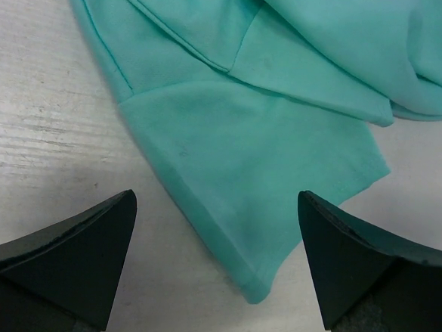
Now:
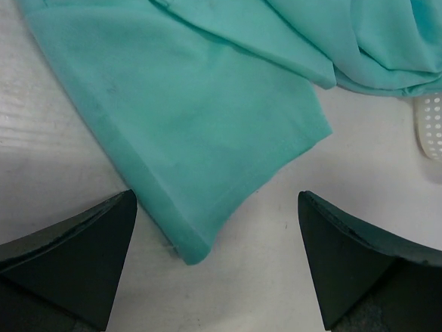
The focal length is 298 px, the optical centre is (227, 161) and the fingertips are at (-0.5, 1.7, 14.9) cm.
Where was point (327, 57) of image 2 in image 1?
[383, 95]
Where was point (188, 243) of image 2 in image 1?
[249, 285]
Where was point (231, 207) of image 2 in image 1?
[288, 247]
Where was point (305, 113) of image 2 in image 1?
[361, 153]
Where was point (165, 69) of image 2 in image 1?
[227, 127]
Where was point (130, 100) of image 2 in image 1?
[197, 160]
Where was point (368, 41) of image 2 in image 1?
[429, 68]
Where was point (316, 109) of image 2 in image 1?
[372, 149]
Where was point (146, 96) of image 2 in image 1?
[211, 154]
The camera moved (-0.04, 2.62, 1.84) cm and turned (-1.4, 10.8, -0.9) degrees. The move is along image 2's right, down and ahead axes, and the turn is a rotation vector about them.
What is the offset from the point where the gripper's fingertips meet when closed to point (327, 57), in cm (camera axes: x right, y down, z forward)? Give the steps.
Same point in image 1: (383, 95)
Lens distortion: small
Without the rotation = (383, 95) rotated by (1.4, -10.8, 0.9) degrees = (319, 94)
Parallax in y = 94 − 57 = 37 px
Pixels from centre = 94 − 161 = -67 px
Depth = (focal length × move down − pixels from centre × move ahead) / parallax = (298 × 2.62 − (-67) × 1.84) / 37 = (780.76 − (-123.28)) / 37 = 904.04 / 37 = 24.4 cm
Right of the camera = (x − centre x) × depth / focal length = (327 − 227) × 24.4 / 298 = 8.2 cm
Down from the camera = (y − centre y) × depth / focal length = (57 − 161) × 24.4 / 298 = -8.5 cm
Offset = (right, down, depth) − fingertips = (8.2, -8.5, 24.4) − (-0.5, 1.7, 14.9) = (8.7, -10.2, 9.5) cm
If I closed now, would that point be between the fingertips? no
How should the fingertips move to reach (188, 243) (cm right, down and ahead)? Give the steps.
Same point in image 1: (249, 285)
Lens distortion: small
Without the rotation = (249, 285) rotated by (1.4, -10.8, 0.9) degrees = (191, 277)
Parallax in y = 277 − 243 = 34 px
Pixels from centre = 277 − 161 = 116 px
Depth = (focal length × move down − pixels from centre × move ahead) / parallax = (298 × 2.62 − 116 × 1.84) / 34 = (780.76 − 213.44) / 34 = 567.32 / 34 = 16.7 cm
Right of the camera = (x − centre x) × depth / focal length = (188 − 227) × 16.7 / 298 = -2.2 cm
Down from the camera = (y − centre y) × depth / focal length = (243 − 161) × 16.7 / 298 = 4.6 cm
Offset = (right, down, depth) − fingertips = (-2.2, 4.6, 16.7) − (-0.5, 1.7, 14.9) = (-1.7, 2.9, 1.8) cm
If I closed now, would that point be between the fingertips? no
